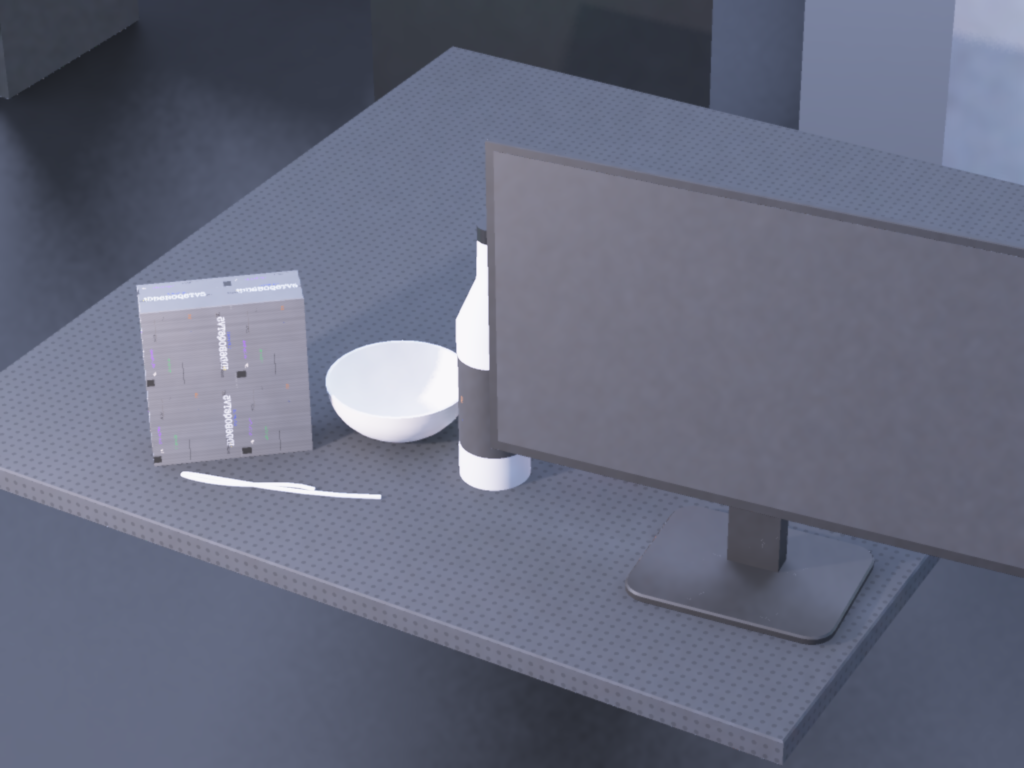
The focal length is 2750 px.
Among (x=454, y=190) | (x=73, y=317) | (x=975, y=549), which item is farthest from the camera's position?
(x=73, y=317)

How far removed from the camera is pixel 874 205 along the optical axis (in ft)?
11.28

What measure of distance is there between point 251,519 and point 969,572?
1.43 m

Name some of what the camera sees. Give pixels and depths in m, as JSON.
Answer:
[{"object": "box", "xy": [226, 367], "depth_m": 2.907}]

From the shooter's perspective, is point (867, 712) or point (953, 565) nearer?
point (867, 712)

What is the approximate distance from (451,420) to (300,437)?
16.4 centimetres

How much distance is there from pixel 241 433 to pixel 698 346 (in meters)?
0.56

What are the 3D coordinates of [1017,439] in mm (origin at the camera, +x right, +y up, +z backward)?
(470, -52, -2556)

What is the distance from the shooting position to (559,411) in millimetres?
2769

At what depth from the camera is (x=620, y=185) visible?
2.60m

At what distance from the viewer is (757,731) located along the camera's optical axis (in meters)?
2.57

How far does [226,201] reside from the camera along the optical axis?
16.137 feet

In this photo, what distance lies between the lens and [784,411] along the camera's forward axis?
2.65 metres

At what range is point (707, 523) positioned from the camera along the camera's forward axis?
2.84 metres

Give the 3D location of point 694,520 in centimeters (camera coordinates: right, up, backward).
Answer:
(18.9, -14.1, -284.5)

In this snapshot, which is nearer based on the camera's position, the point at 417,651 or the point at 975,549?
the point at 975,549

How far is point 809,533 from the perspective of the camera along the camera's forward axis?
9.263ft

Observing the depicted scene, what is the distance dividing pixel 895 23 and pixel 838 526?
3.00m
